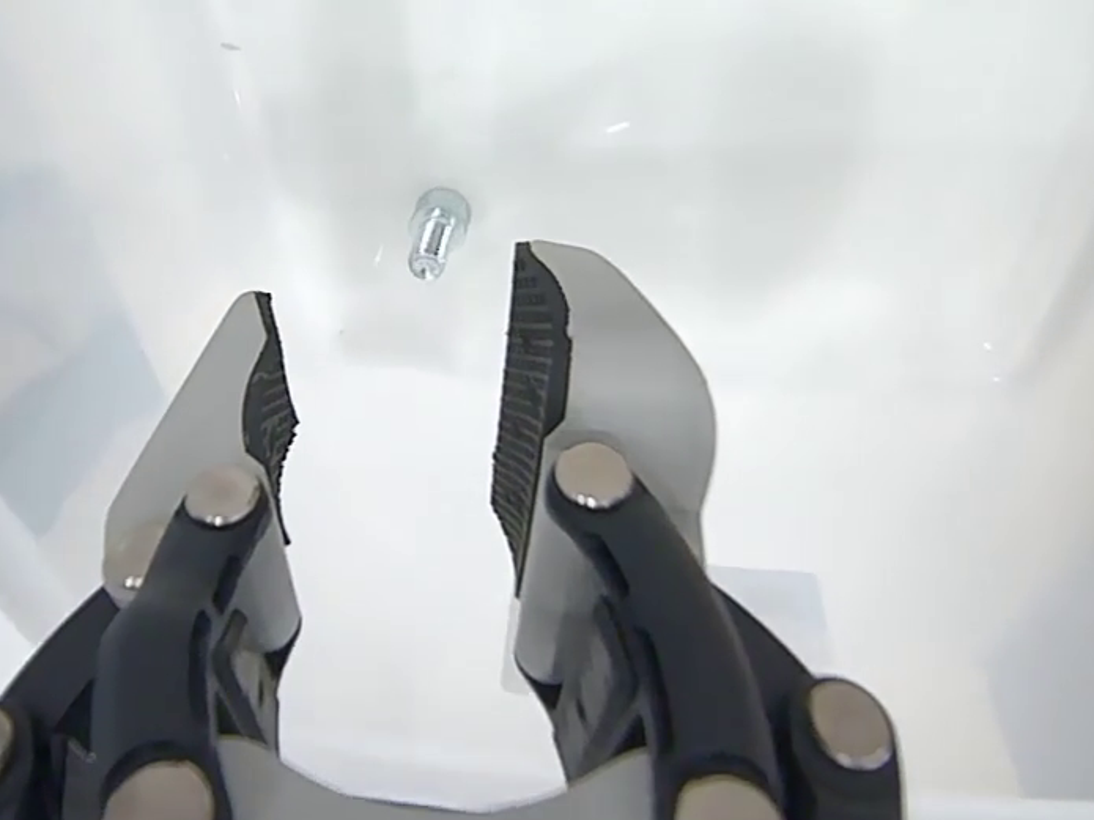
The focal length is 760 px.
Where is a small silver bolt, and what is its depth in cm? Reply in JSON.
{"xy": [436, 236], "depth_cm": 16.1}
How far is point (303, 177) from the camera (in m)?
0.167
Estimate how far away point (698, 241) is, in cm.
16.4
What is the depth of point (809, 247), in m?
0.161
